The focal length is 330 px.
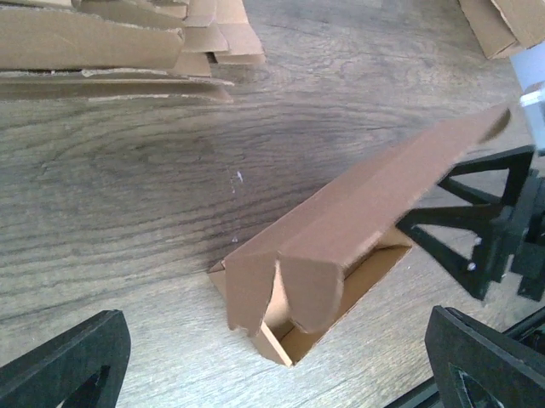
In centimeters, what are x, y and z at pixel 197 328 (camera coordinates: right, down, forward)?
(-6.6, 10.2, 27.9)

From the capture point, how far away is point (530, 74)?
65.2 centimetres

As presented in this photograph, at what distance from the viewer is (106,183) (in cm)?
27.6

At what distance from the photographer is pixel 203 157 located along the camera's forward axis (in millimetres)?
319

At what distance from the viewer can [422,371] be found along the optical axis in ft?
1.208

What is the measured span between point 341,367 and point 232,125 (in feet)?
0.874

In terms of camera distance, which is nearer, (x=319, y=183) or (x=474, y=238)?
(x=319, y=183)

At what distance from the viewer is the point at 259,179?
340 mm

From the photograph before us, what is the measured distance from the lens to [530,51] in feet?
2.106

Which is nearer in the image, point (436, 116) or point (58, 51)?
point (58, 51)

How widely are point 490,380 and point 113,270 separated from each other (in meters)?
0.261

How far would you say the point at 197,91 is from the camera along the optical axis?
28.6cm

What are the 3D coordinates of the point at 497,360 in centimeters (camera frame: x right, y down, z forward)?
(4.4, 3.0, 6.5)

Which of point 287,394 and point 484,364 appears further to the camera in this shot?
point 287,394

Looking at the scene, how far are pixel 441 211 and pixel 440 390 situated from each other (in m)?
0.166

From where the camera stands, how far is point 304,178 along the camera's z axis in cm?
36.4

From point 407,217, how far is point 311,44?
0.275 m

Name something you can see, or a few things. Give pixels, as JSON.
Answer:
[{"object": "paper box", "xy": [341, 238]}]
